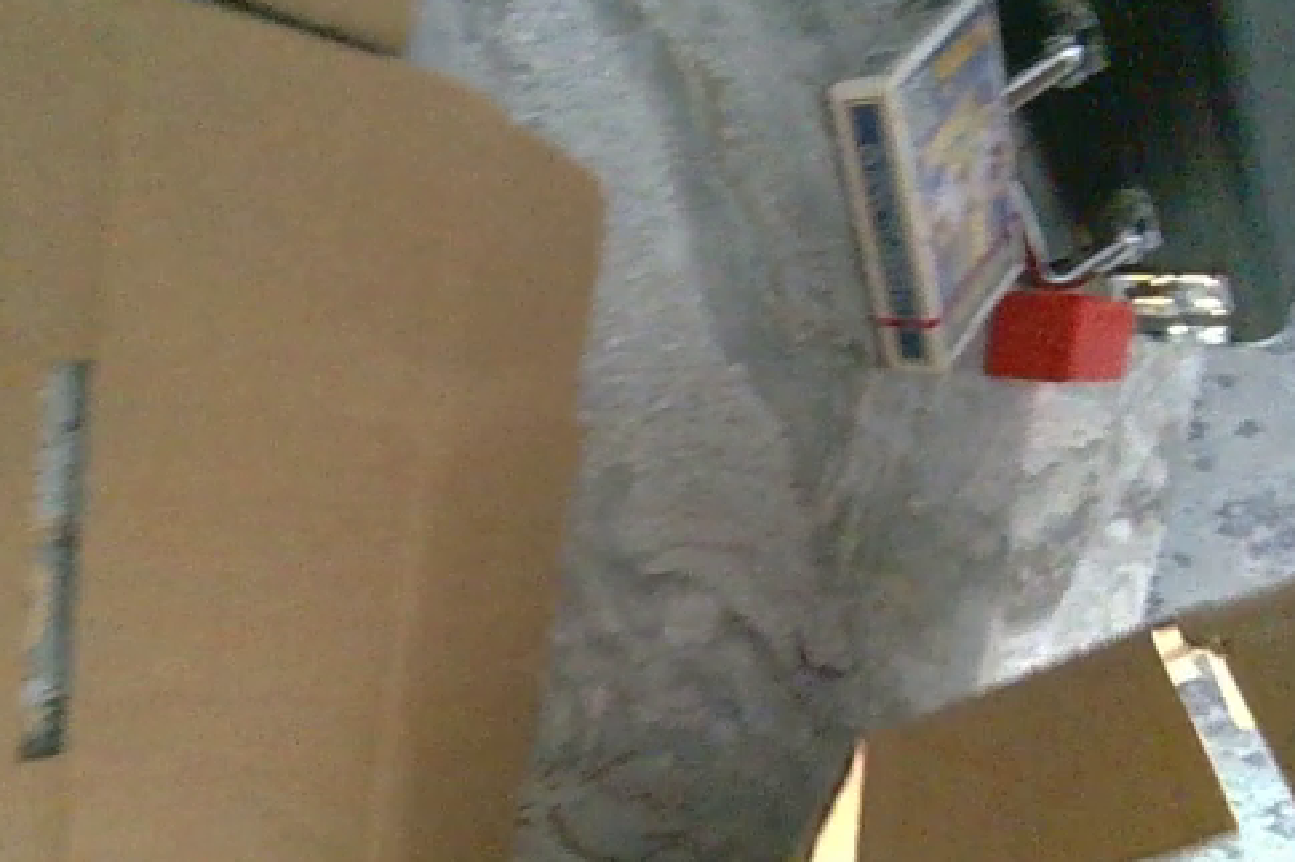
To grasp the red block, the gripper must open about 2.9 centimetres.
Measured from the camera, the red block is 35.1 centimetres away.
